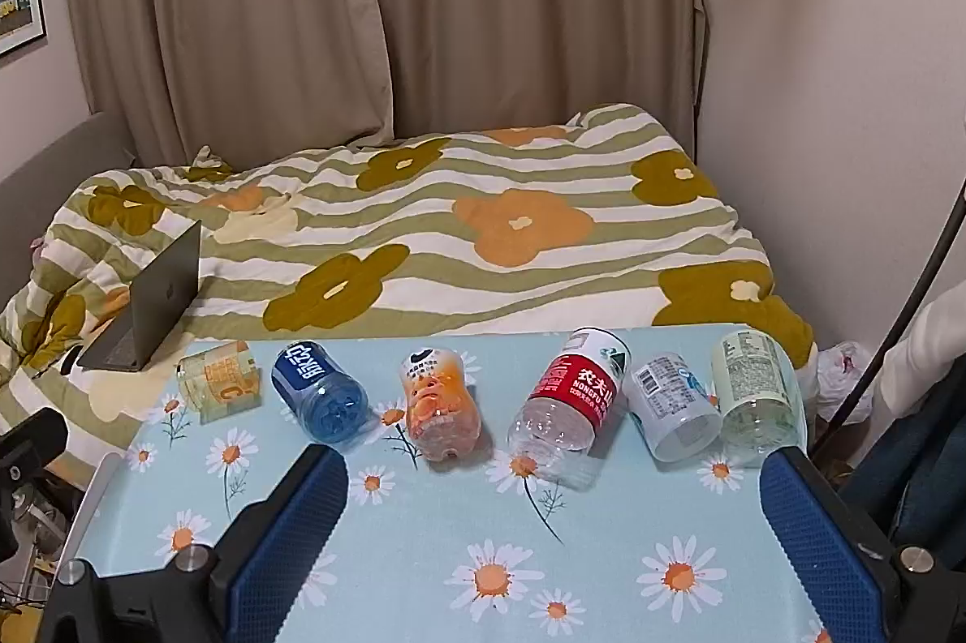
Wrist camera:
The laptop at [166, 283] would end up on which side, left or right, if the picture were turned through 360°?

left

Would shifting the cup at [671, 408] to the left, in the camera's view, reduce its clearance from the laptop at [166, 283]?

yes

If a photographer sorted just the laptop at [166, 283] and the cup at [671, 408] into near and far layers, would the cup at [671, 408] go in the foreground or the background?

the foreground

